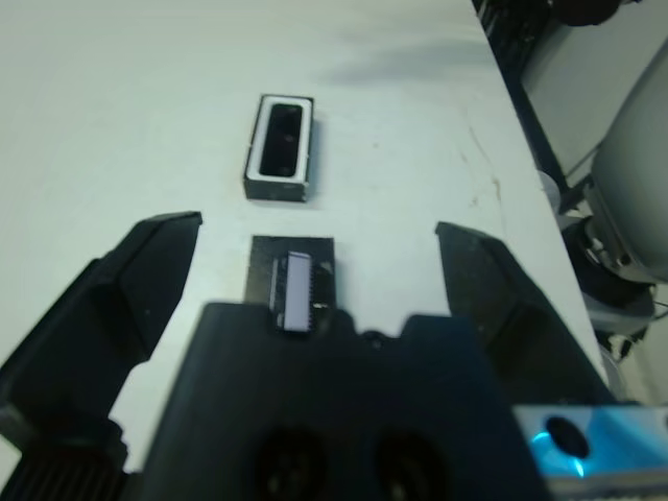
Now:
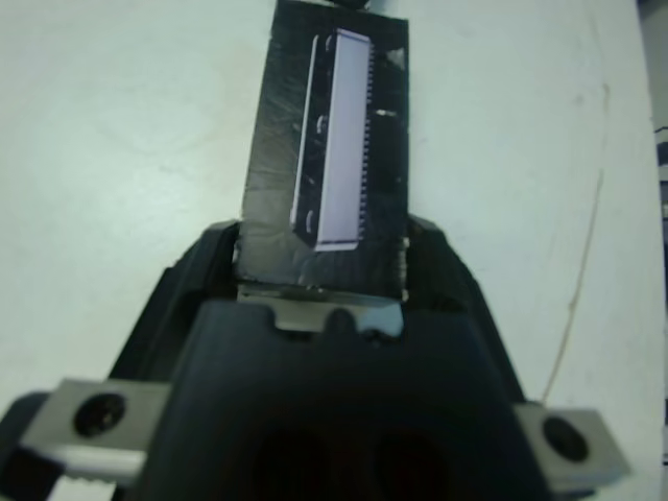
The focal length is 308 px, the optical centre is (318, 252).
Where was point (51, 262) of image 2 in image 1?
[141, 438]
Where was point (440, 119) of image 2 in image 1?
[374, 254]
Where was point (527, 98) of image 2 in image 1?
[433, 215]
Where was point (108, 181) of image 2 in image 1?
[166, 370]
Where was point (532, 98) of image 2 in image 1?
[437, 214]
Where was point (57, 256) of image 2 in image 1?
[144, 433]
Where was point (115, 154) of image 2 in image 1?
[167, 351]
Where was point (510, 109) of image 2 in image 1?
[423, 228]
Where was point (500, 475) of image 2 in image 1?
on the gripper
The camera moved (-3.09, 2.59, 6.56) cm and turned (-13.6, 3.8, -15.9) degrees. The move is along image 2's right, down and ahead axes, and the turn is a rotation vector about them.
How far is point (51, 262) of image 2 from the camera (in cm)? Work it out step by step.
Match in image 1: (141, 438)
Lens distortion: small
Corrected for the turn = (141, 438) rotated by (13.6, -3.8, 15.9) degrees = (97, 302)
Shift in x = 97 - 51 = 46 px
Pixels from centre = 97 - 318 = -221 px
Depth = (focal length * move right - pixels from centre * move ahead) / shift = (308 * (-3.09) - (-221) * 6.56) / 46 = (-951.72 - (-1449.76)) / 46 = 498.04 / 46 = 10.8 cm
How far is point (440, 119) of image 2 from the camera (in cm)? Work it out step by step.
Match in image 1: (374, 254)
Lens distortion: small
Corrected for the turn = (374, 254) rotated by (13.6, -3.8, 15.9) degrees = (362, 194)
Shift in x = 362 - 440 = -78 px
Pixels from centre = 362 - 318 = 44 px
Depth = (focal length * move right - pixels from centre * move ahead) / shift = (308 * (-3.09) - 44 * 6.56) / (-78) = (-951.72 - 288.64) / (-78) = -1240.36 / (-78) = 15.9 cm
